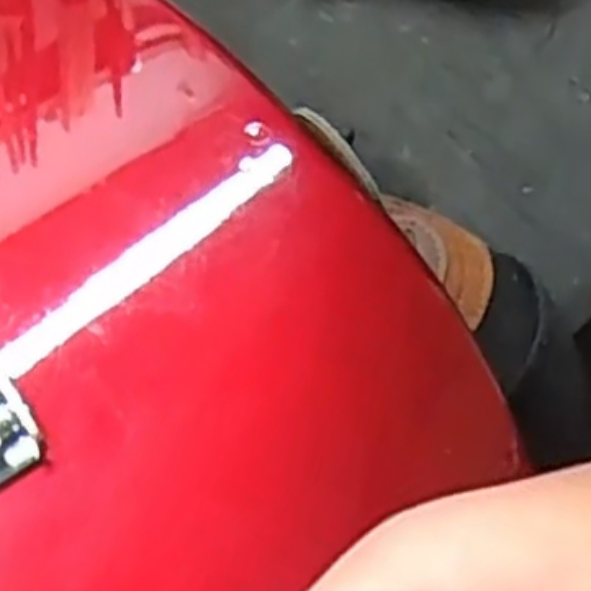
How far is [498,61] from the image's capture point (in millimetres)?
398

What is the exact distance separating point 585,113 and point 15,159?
2.338ft

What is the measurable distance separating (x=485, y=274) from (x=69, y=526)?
0.157 meters

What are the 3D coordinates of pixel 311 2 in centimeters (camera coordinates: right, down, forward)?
(0.6, -11.2, 40.6)

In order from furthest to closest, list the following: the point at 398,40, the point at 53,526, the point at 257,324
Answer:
1. the point at 398,40
2. the point at 257,324
3. the point at 53,526

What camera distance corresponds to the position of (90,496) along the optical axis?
0.251m

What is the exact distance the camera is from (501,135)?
0.379 meters

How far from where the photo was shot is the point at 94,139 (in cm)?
99.2

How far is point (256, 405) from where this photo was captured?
26.5 centimetres

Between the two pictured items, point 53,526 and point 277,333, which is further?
point 277,333

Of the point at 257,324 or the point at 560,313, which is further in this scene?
the point at 560,313

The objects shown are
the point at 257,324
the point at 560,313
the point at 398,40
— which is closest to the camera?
the point at 257,324

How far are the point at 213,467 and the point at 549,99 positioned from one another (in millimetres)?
206

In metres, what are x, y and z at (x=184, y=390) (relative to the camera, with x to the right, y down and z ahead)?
(-0.028, 0.024, 0.266)

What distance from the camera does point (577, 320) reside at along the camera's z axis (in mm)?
346

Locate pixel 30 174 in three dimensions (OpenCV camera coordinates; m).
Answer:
(-0.256, -0.117, 1.017)

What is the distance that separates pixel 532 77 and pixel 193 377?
0.196 m

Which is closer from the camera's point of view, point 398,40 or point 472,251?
point 472,251

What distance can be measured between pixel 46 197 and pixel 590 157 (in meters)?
0.744

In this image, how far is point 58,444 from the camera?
259mm

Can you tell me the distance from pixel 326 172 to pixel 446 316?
0.054 meters

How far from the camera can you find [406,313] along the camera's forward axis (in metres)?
0.287

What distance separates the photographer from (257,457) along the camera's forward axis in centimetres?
25.8
